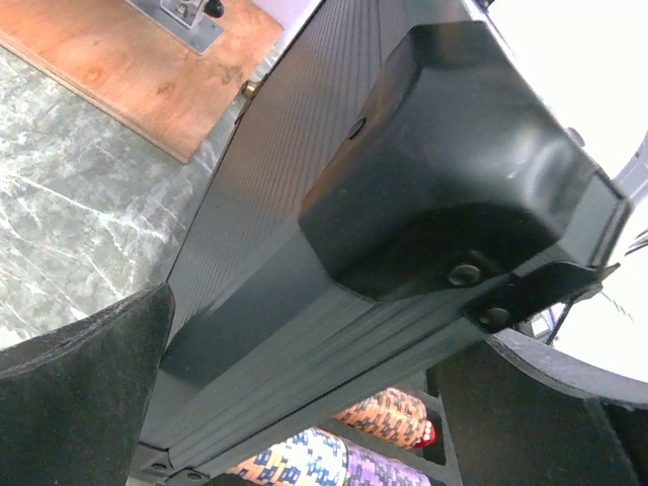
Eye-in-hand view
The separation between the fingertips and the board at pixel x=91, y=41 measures 40 cm.
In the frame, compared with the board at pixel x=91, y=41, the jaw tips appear lower.
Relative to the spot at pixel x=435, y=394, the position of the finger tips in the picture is higher.
